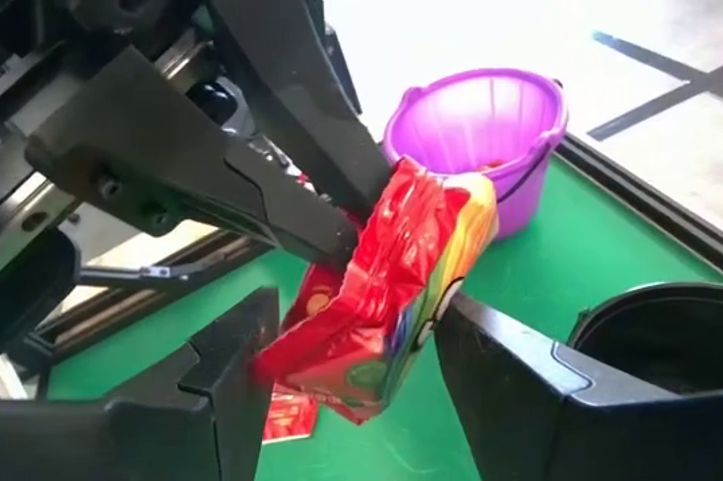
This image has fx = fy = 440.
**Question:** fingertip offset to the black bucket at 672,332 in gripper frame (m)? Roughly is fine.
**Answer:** right 0.22, down 0.11, forward 0.16

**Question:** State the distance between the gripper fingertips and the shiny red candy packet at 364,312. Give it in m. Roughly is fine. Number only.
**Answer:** 0.03

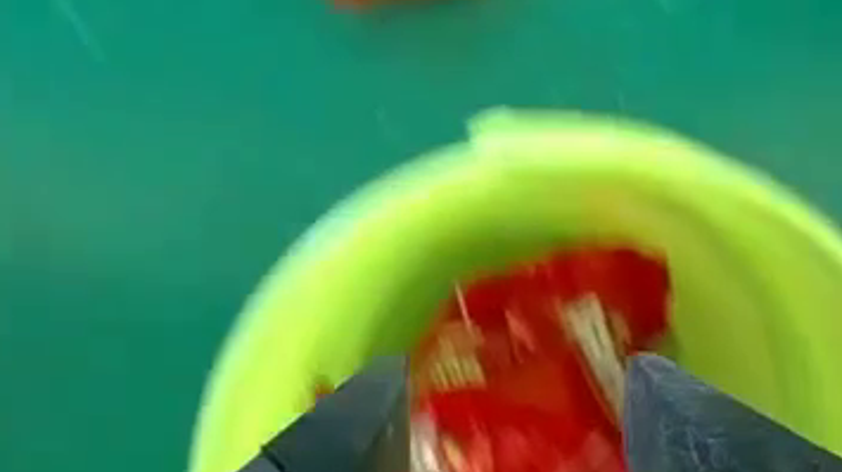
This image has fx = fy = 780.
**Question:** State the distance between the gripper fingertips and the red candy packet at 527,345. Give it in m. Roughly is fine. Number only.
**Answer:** 0.12

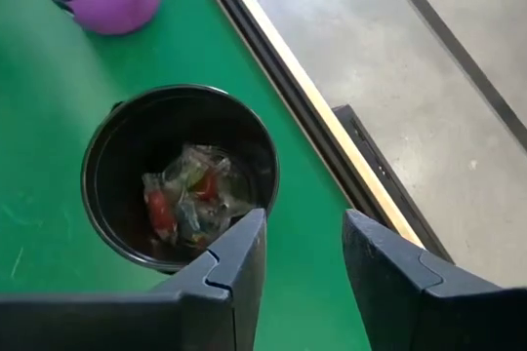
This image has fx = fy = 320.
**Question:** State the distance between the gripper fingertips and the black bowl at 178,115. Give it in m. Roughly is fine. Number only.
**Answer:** 0.22

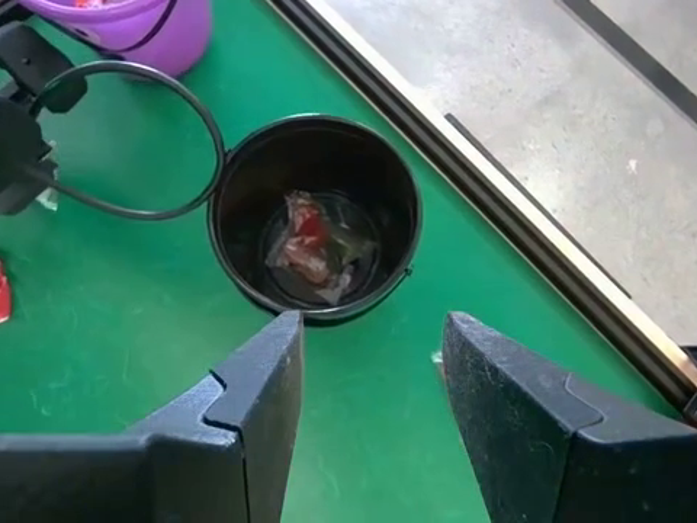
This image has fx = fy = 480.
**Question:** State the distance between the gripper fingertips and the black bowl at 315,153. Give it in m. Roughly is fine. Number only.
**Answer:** 0.29

